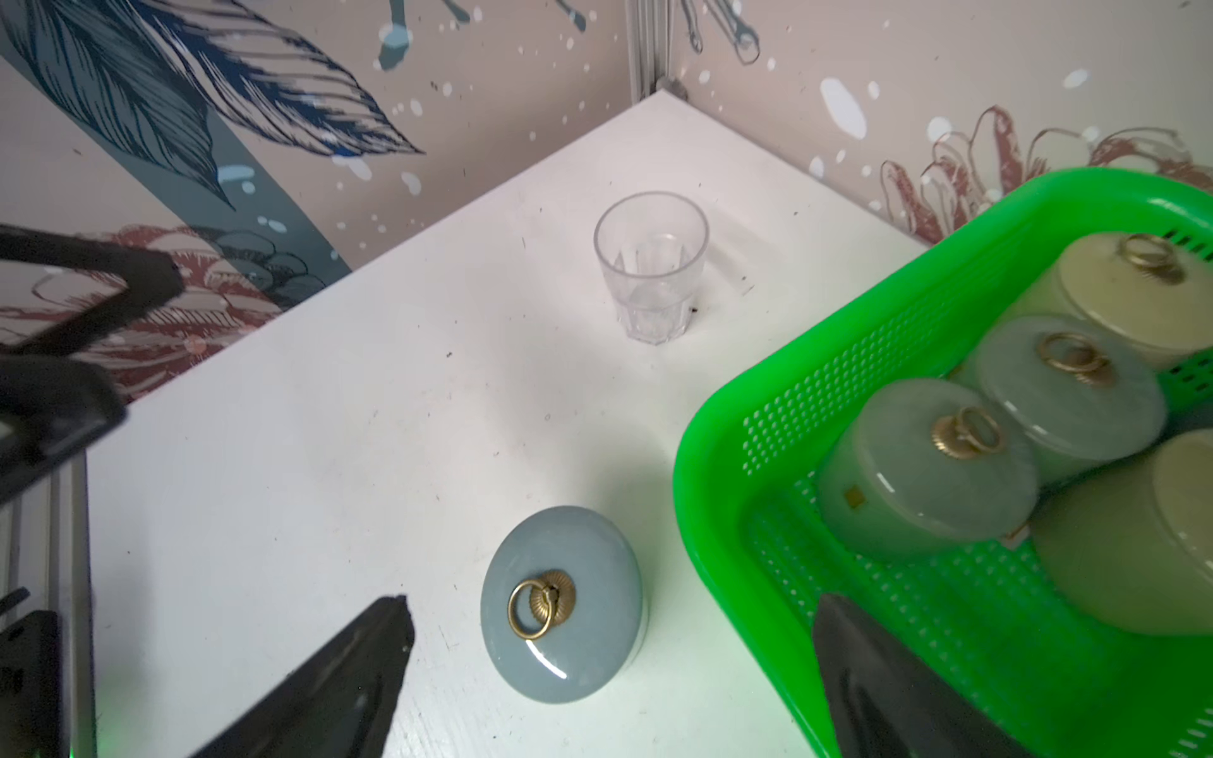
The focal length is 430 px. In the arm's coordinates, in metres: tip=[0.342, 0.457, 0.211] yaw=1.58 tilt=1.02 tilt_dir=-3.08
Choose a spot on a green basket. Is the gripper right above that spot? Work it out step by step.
Green basket: at (712, 472)
Where the gripper would land: (631, 638)
Gap right in the picture ≈ 0.045 m
Gap up in the picture ≈ 0.073 m
Picture right, in the arm's axes = (cos(yaw), sin(yaw)) = (cos(1.58), sin(1.58)) = (-0.009, 1.000)
Picture up, in the arm's axes = (-sin(yaw), cos(yaw)) = (-1.000, -0.009)
Move = gap right × picture right + gap up × picture up = 0.045 × (-0.009, 1.000) + 0.073 × (-1.000, -0.009) = (-0.073, 0.044) m
Goal = tip + move = (0.342, 0.457) + (-0.073, 0.044) = (0.269, 0.501) m
Length of the move = √((-0.073)² + 0.044²) = 0.085 m
Lined up (within 0.02 m)? 0.085 ≥ 0.02, so no
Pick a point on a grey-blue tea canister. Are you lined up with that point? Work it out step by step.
Grey-blue tea canister: at (561, 603)
Where the gripper would land: (631, 638)
Gap right in the picture ≈ -0.032 m
Gap up in the picture ≈ 0.013 m
Picture right, in the arm's axes = (cos(yaw), sin(yaw)) = (cos(1.58), sin(1.58)) = (-0.009, 1.000)
Picture up, in the arm's axes = (-sin(yaw), cos(yaw)) = (-1.000, -0.009)
Move = gap right × picture right + gap up × picture up = -0.032 × (-0.009, 1.000) + 0.013 × (-1.000, -0.009) = (-0.013, -0.032) m
Goal = tip + move = (0.342, 0.457) + (-0.013, -0.032) = (0.329, 0.425) m
Length of the move = √((-0.013)² + (-0.032)²) = 0.035 m
Lined up (within 0.02 m)? 0.035 ≥ 0.02, so no
